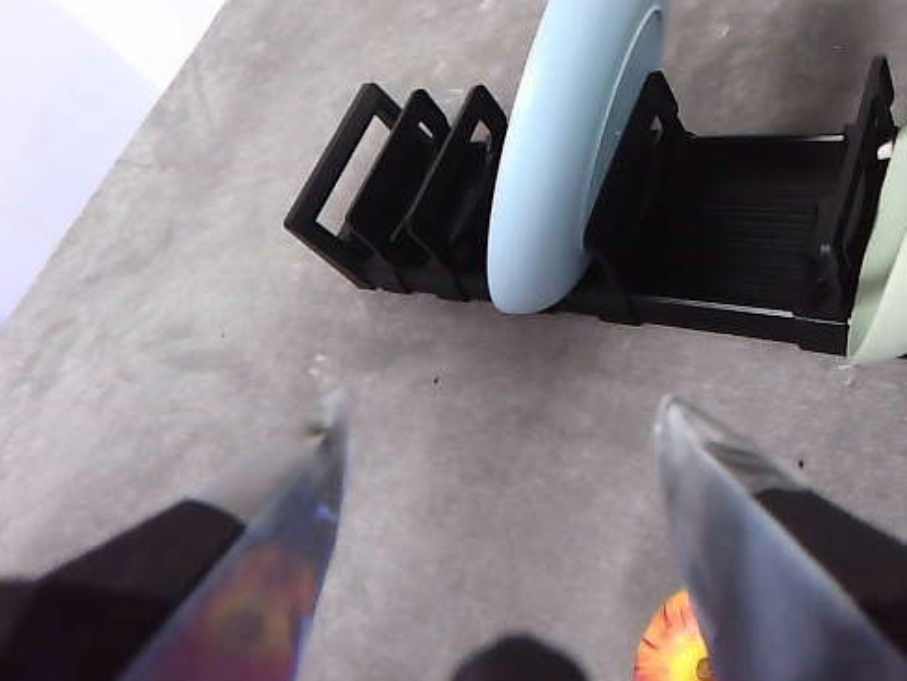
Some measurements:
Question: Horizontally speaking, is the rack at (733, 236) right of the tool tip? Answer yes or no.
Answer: yes

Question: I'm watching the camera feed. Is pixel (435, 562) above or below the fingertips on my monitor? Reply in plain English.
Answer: In the picture, pixel (435, 562) is below the fingertips.

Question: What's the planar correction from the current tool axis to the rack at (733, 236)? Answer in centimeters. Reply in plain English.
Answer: Aligning the claw with the rack at (733, 236) in the gripper's own frame takes 12.1 cm right and 7.5 cm down.

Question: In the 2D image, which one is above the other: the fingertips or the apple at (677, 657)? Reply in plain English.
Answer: The fingertips appear above the apple at (677, 657) in the 2D image.

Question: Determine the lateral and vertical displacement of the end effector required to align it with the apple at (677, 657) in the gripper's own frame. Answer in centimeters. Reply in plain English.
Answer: The in-plane displacement from the gripper axis to the apple at (677, 657) amounts to 6.0 cm right and 16.0 cm down.

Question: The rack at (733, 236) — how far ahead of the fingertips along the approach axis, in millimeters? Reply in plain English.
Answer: The forward distance from the fingertips along the gripper's pointing direction to the rack at (733, 236) is 300 mm.

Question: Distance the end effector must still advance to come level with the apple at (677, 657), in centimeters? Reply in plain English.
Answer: The gripper's remaining advance to be level with the apple at (677, 657) is 10.5 cm.

